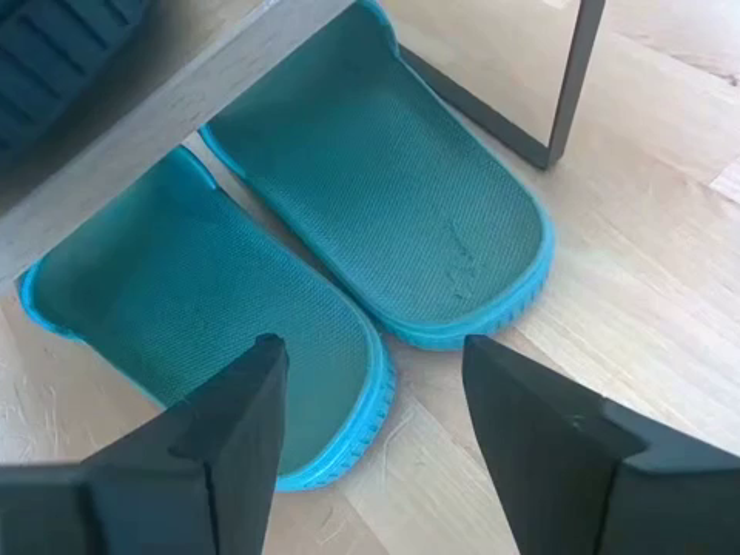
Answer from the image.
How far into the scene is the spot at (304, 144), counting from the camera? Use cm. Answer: 23.1 cm.
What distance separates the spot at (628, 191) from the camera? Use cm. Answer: 21.5 cm.
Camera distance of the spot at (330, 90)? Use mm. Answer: 237 mm.
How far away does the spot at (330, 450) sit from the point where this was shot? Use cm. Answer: 17.2 cm.
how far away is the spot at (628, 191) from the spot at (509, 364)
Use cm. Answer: 15.8 cm.
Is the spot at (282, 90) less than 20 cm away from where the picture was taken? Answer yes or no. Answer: No.
